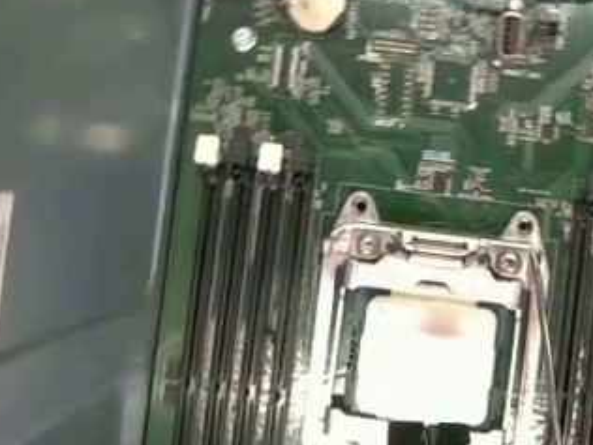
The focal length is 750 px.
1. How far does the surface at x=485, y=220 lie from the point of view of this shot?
In camera coordinates, the surface at x=485, y=220 has a depth of 24.6 centimeters.
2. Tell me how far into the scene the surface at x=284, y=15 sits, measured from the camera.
The surface at x=284, y=15 has a depth from the camera of 25.2 centimeters.
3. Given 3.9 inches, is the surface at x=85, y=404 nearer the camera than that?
no
